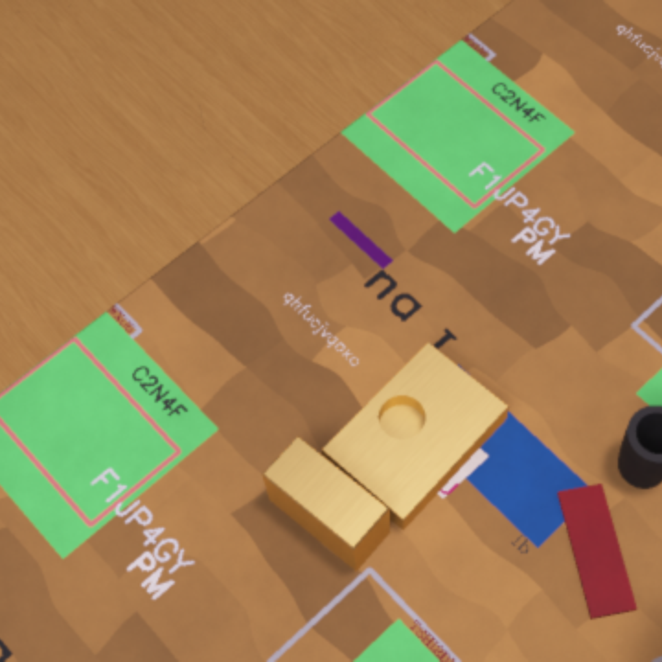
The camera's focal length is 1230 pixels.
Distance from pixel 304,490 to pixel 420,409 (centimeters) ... 9 cm
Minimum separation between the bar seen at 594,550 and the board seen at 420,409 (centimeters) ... 5 cm
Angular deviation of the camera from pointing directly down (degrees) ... 27°
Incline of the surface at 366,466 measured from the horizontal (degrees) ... 0°
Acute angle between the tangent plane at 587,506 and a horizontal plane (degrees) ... 0°
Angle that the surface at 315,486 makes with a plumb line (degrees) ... 90°
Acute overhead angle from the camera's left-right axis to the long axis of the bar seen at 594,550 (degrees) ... 80°
